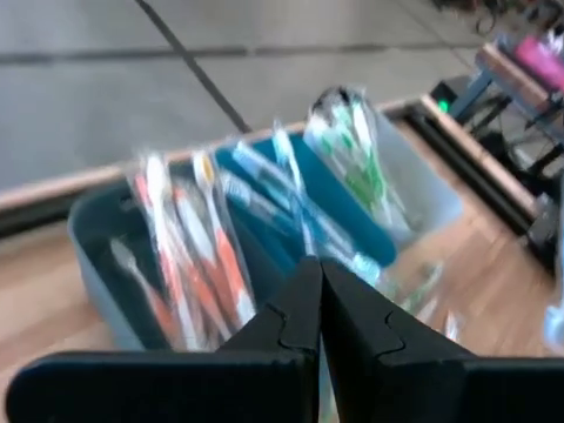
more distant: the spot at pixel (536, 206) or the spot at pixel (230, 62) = the spot at pixel (230, 62)
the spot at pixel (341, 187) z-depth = 16.7 inches
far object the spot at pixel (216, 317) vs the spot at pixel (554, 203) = the spot at pixel (554, 203)
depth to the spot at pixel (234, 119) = 75.6 inches
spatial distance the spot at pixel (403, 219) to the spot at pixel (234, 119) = 61.0 inches
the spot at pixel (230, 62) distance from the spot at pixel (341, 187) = 79.7 inches
